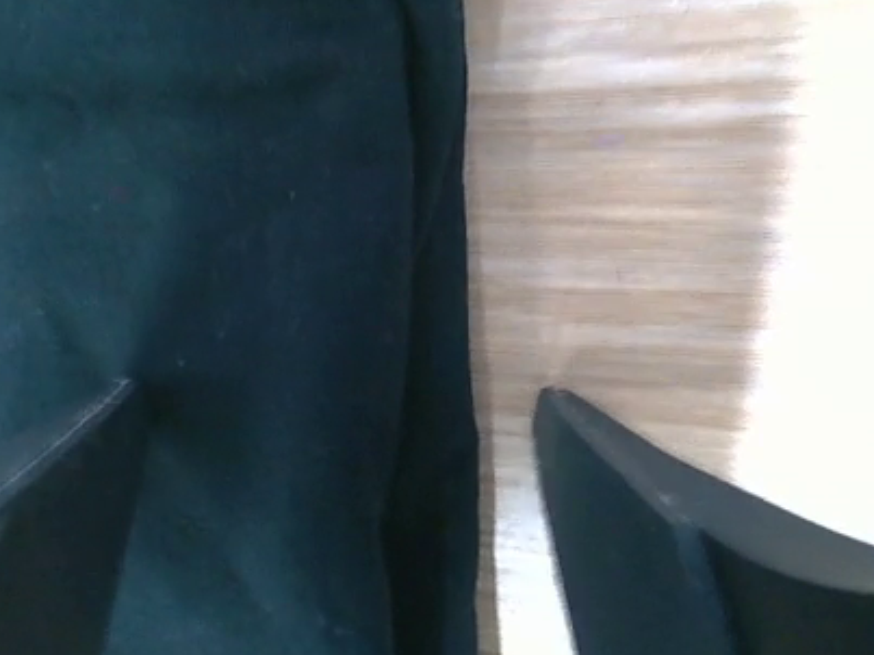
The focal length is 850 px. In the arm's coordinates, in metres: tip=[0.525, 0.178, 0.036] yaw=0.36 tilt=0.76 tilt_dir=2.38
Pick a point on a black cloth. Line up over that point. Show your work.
Black cloth: pixel (59, 90)
Where the gripper would land: (334, 409)
Error right in the picture ≈ -0.049 m
Error up in the picture ≈ 0.055 m
Picture right, in the arm's axes = (cos(yaw), sin(yaw)) = (cos(0.36), sin(0.36)) = (0.936, 0.352)
Picture up, in the arm's axes = (-sin(yaw), cos(yaw)) = (-0.352, 0.936)
Move = error right × picture right + error up × picture up = -0.049 × (0.936, 0.352) + 0.055 × (-0.352, 0.936) = (-0.065, 0.034) m
Goal = tip + move = (0.525, 0.178) + (-0.065, 0.034) = (0.460, 0.212) m
Distance to move = √((-0.065)² + 0.034²) = 0.073 m
Lined up before the move (within 0.02 m)? 0.073 ≥ 0.02, so no
